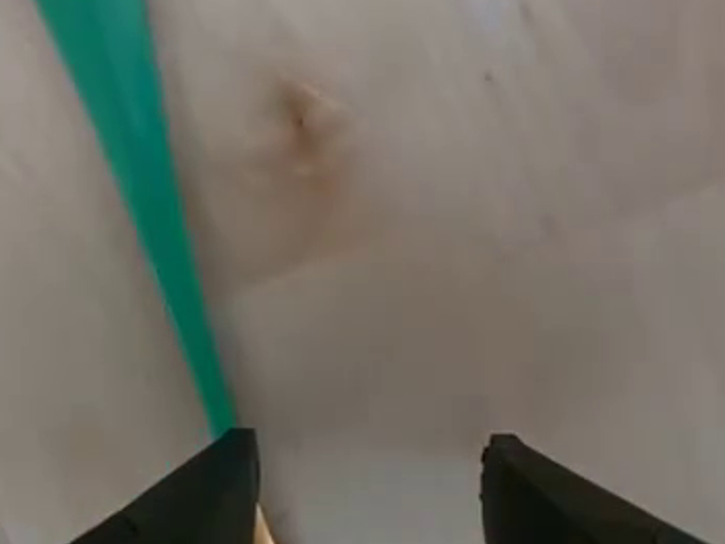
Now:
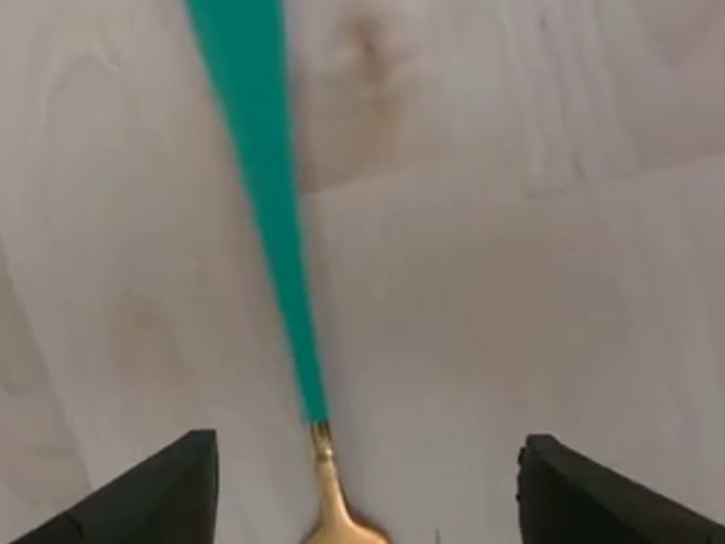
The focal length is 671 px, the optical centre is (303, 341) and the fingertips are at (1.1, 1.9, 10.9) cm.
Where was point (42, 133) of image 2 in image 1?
out of view
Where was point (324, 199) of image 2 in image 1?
[259, 288]
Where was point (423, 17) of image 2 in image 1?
[354, 80]
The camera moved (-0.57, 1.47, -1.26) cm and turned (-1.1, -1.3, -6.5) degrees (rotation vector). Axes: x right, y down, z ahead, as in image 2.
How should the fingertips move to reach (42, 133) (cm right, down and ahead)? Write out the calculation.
Same point in image 1: out of view, so can't triangulate
Depth ~ 11.9 cm
Right of the camera = (x - centre x) * depth / focal length = (42 - 303) * 11.9 / 671 = -4.6 cm
Down from the camera = (y - centre y) * depth / focal length = (133 - 341) * 11.9 / 671 = -3.7 cm
Offset = (right, down, depth) - fingertips = (-4.6, -3.7, 11.9) - (1.1, 1.9, 10.9) = (-5.7, -5.6, 1.0) cm
Between the fingers? no
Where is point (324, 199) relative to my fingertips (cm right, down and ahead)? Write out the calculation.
Same point in image 1: (259, 288)
Lens distortion: small
With the camera's turn undone = (259, 288) rotated by (1.1, 1.3, 6.5) degrees = (281, 271)
Shift in y = 271 - 199 = 72 px
Pixels from centre = 271 - 341 = -70 px
Depth = (focal length * move down - pixels from centre * move ahead) / shift = (671 * 1.47 - (-70) * (-1.26)) / 72 = (986.37 - 88.2) / 72 = 898.17 / 72 = 12.5 cm
Right of the camera = (x - centre x) * depth / focal length = (324 - 303) * 12.5 / 671 = 0.4 cm
Down from the camera = (y - centre y) * depth / focal length = (199 - 341) * 12.5 / 671 = -2.6 cm
Offset = (right, down, depth) - fingertips = (0.4, -2.6, 12.5) - (1.1, 1.9, 10.9) = (-0.7, -4.5, 1.6) cm
Between the fingers? no
